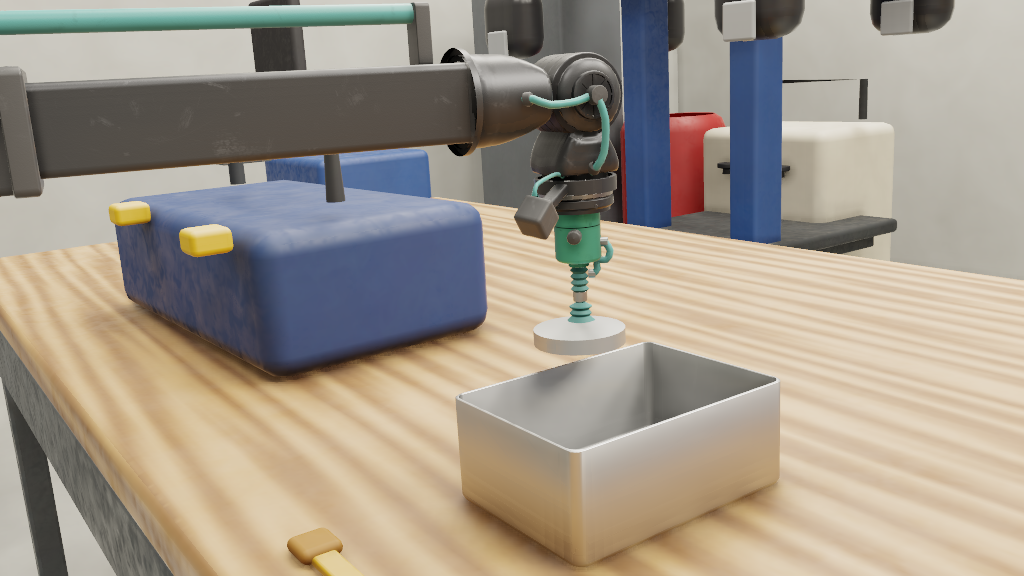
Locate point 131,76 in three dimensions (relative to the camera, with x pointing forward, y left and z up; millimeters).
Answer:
(4473, 1836, 1021)

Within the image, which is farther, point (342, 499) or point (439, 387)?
point (439, 387)

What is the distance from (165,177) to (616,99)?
4306mm

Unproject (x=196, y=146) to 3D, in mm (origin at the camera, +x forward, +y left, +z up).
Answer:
(622, 212, 95)

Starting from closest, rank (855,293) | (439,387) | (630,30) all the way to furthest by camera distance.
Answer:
(439,387)
(855,293)
(630,30)

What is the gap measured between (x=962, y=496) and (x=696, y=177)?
3.983m

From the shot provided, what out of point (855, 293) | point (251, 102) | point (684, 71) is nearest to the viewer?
point (251, 102)

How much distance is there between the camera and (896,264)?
5.042 feet

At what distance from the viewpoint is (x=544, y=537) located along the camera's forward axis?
67.8cm

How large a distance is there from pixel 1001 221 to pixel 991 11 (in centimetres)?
107.3

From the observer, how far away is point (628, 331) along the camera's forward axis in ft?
4.054

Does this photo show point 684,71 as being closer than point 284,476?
No

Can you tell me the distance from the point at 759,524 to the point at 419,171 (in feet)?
9.384

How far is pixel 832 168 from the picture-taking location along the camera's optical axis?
3940mm

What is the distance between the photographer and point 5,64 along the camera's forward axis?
4.161m

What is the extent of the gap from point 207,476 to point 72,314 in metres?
0.813

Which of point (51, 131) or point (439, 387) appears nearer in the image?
point (51, 131)

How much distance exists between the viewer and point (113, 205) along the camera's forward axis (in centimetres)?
134.9

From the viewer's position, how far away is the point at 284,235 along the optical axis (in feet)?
3.545

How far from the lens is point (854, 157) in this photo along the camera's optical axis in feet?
13.178

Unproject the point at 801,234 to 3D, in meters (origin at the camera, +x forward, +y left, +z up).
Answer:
(3.737, -1.167, 0.216)

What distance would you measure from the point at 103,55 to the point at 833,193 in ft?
11.184

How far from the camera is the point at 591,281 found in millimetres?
1541
